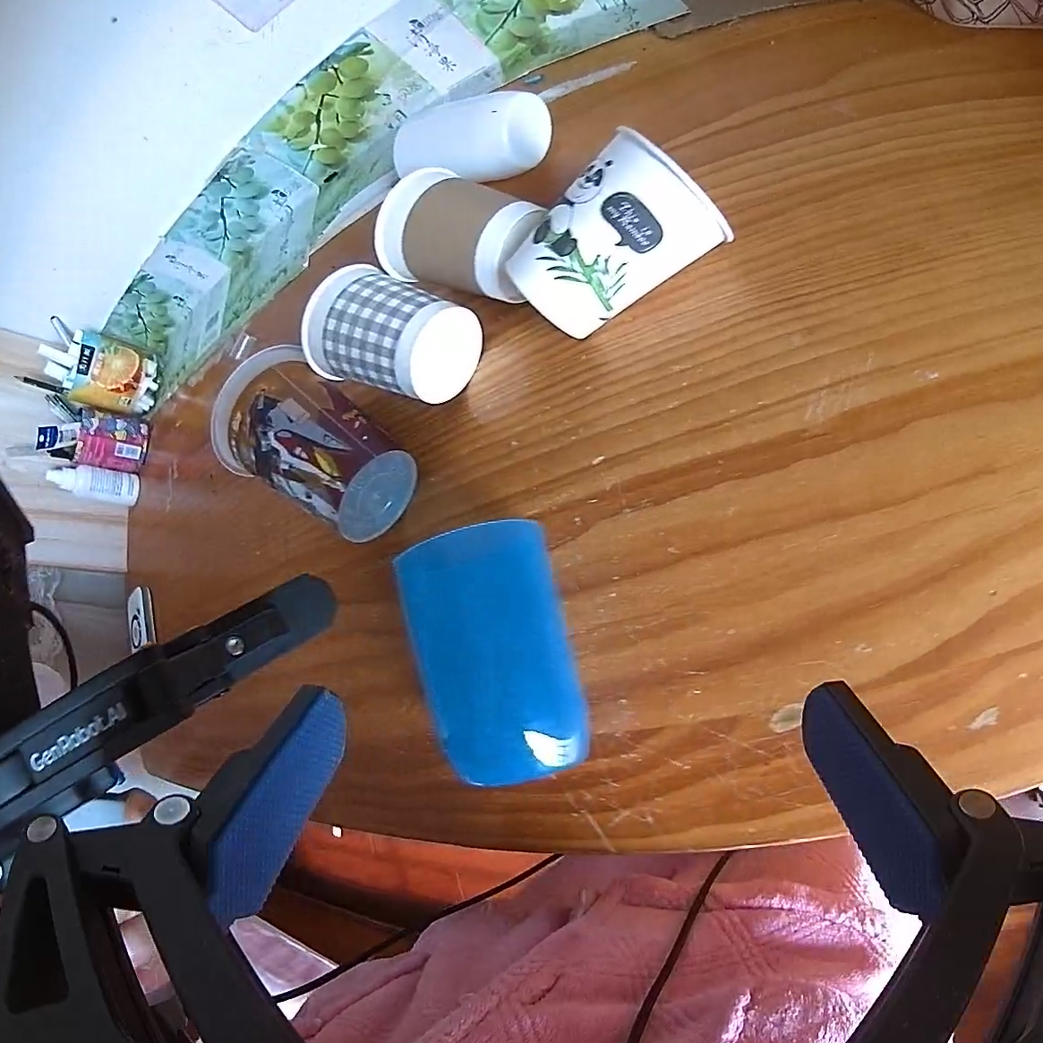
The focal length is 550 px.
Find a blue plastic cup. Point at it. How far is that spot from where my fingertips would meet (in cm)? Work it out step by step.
Where the fingertips would meet: pixel (579, 681), depth ≈ 12.9 cm
Blue plastic cup: pixel (489, 641), depth ≈ 19.7 cm
Ahead = object depth − fingertip depth = 19.7 − 12.9 = 6.8 cm
Right of the fingertips ≈ -3.2 cm
Down from the fingertips ≈ 0.5 cm
Total distance = √(ahead² + right² + down²) = √(6.8² + (-3.2)² + 0.5²) = 7.5 cm
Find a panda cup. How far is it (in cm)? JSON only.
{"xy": [634, 217], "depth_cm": 19.2}
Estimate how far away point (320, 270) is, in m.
0.38
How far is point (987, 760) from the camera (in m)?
0.16
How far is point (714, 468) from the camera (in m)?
0.23
